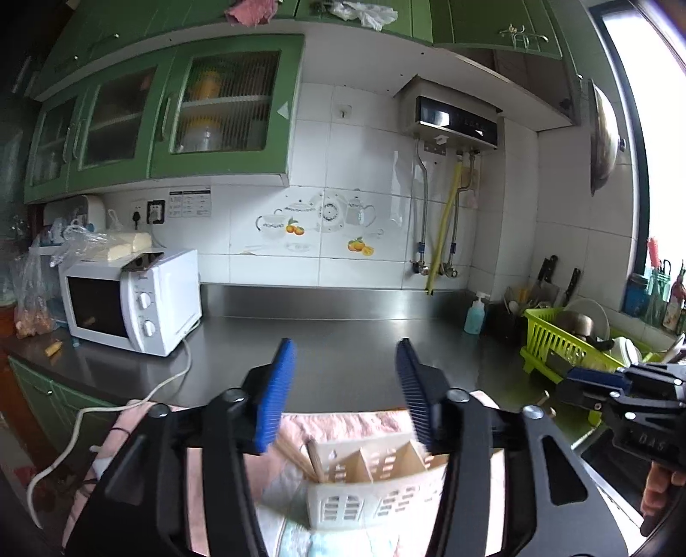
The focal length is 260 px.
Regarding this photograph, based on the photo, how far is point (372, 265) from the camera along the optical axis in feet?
3.278

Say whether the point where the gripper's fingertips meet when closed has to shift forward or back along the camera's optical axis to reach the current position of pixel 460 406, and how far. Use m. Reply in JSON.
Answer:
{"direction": "back", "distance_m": 0.063}

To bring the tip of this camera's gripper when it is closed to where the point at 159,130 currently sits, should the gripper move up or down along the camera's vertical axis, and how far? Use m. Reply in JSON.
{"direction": "up", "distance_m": 0.403}

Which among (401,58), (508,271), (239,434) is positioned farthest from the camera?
(508,271)

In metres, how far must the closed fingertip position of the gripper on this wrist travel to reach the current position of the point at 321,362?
0.592

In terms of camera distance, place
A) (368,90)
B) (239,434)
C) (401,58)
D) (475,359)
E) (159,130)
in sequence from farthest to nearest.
(368,90)
(475,359)
(401,58)
(159,130)
(239,434)

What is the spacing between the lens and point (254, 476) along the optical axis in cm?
29.7

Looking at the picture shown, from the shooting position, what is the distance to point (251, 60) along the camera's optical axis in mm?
502

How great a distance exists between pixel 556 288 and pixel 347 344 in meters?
0.854

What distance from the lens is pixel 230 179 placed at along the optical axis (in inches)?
27.62

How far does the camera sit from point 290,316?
96.1cm

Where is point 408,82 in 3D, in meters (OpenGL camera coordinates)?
(0.224, 0.690, -0.734)

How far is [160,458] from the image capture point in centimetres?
4.4

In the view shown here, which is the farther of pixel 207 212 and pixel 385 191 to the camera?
pixel 385 191

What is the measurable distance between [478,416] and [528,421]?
0.65 inches

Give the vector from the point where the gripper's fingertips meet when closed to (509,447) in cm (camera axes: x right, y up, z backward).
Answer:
(4.8, -1.6, 7.6)

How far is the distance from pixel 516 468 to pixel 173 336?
772 mm

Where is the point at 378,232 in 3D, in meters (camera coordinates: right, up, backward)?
(0.121, 0.165, -0.974)

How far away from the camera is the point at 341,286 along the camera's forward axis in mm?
995

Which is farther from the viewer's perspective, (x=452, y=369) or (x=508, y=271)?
(x=508, y=271)

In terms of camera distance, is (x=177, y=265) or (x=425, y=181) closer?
(x=177, y=265)

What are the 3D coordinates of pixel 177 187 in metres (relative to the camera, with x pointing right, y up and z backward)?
(-0.615, 0.329, -0.782)

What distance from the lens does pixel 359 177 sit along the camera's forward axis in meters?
0.911

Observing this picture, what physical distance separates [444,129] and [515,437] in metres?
0.901

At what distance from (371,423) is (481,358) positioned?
18.72 inches

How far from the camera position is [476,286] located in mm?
1037

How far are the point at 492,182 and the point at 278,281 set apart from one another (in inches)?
36.77
